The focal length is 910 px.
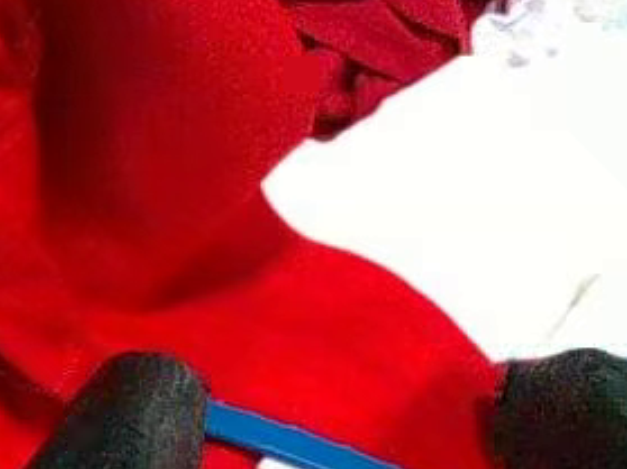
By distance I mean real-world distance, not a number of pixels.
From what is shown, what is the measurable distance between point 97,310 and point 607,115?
342 mm

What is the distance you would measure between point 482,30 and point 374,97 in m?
0.14

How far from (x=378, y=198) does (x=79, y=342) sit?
0.19 meters

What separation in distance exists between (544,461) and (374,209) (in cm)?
24.2

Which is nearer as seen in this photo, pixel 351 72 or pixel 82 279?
pixel 82 279

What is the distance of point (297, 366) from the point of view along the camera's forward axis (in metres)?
0.19

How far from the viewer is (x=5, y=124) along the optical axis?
0.483ft

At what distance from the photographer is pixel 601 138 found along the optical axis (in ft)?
1.43

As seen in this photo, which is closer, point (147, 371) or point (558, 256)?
point (147, 371)

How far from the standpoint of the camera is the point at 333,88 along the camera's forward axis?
363 mm

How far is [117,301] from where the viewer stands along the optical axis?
16.9 cm

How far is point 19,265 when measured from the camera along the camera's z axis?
151 mm

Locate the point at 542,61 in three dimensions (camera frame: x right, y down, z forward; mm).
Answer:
(111, -84, 456)

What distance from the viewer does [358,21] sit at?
38.6 centimetres

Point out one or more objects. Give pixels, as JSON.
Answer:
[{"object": "blue hanger", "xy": [344, 467]}]

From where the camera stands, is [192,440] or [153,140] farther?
[153,140]

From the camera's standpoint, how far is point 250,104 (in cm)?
15.5

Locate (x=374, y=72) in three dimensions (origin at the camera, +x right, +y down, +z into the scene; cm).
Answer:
(2.4, -6.4, 37.3)
